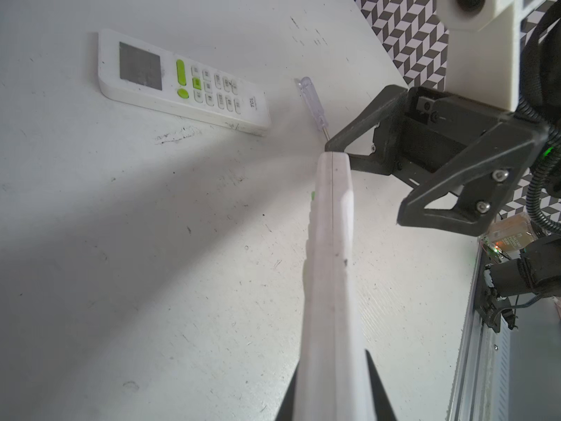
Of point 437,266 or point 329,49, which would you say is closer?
point 437,266

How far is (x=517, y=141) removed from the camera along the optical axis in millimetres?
106

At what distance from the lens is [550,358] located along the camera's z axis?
0.419m

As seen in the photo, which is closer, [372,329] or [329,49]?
[372,329]

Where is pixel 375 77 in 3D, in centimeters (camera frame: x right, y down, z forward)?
(21.4, -27.4, 50.9)

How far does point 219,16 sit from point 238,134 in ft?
0.564

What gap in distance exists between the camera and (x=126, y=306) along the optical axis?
17.1 cm

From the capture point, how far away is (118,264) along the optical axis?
18.0 cm

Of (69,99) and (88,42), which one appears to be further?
(88,42)

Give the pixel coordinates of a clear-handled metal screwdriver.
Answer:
[312,104]

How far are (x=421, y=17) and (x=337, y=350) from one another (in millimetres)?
775

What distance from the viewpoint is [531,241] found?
1.340 ft

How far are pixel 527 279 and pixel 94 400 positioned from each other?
58.2 cm

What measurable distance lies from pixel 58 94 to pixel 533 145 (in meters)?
0.310

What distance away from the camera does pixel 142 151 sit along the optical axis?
220 mm

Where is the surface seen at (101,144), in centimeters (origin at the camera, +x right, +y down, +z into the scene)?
(-13.0, -4.5, 20.9)

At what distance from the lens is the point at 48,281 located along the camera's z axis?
0.535 ft

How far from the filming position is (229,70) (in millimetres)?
309
